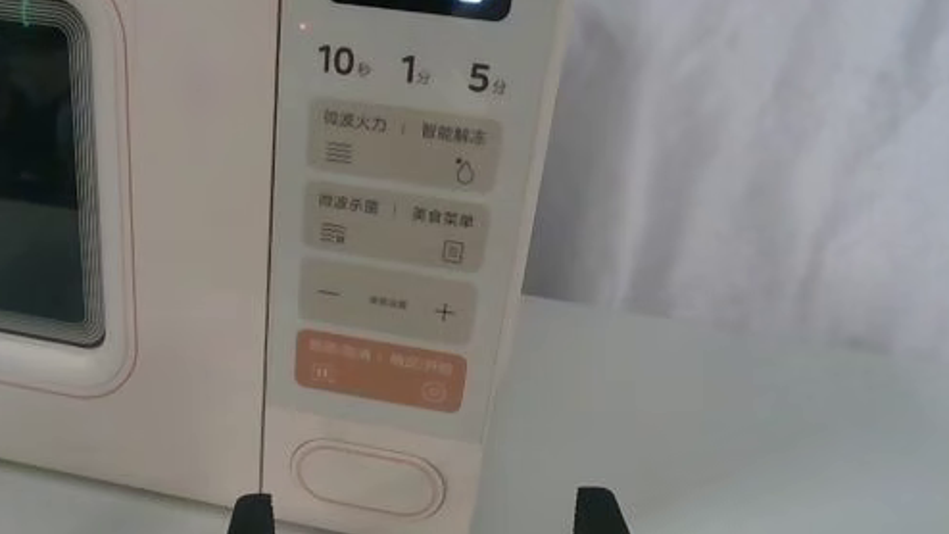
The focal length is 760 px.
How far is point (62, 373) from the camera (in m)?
0.289
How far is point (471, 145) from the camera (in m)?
0.228
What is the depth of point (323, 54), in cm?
22.6
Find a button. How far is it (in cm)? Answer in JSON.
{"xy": [367, 477], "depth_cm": 28.0}
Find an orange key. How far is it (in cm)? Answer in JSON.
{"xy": [375, 369], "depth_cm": 26.2}
